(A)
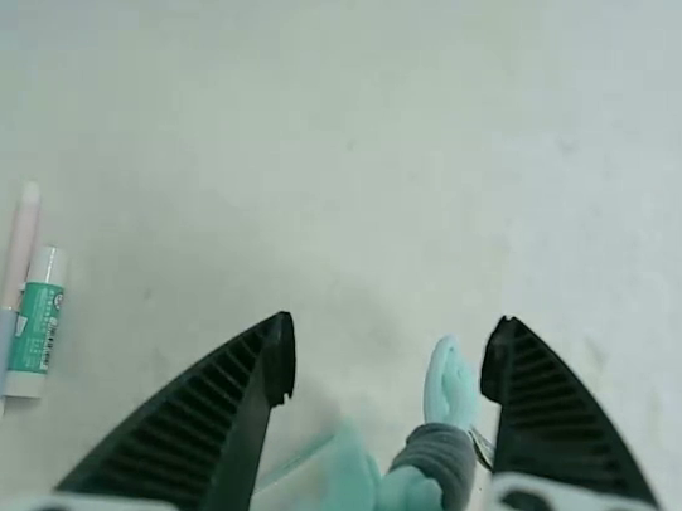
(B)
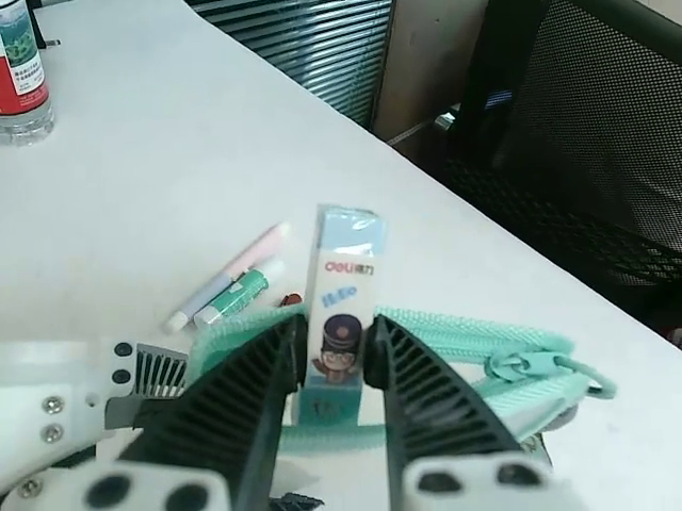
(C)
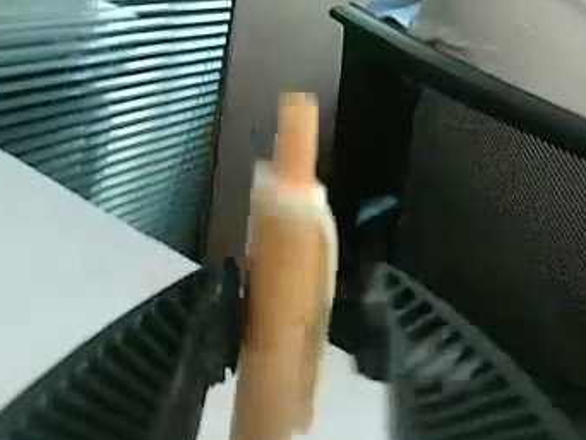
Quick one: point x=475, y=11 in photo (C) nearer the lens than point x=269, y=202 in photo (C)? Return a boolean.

false

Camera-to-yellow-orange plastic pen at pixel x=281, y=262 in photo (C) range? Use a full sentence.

The image puts the yellow-orange plastic pen at pixel x=281, y=262 in photo (C) at a depth of 13.1 centimeters.

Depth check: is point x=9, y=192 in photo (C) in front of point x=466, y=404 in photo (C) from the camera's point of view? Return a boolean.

false

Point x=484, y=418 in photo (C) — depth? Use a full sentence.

The distance between the lens and point x=484, y=418 in photo (C) is 9.7 centimeters.

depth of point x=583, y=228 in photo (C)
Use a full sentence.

The camera sees point x=583, y=228 in photo (C) at a depth of 64.4 centimeters.

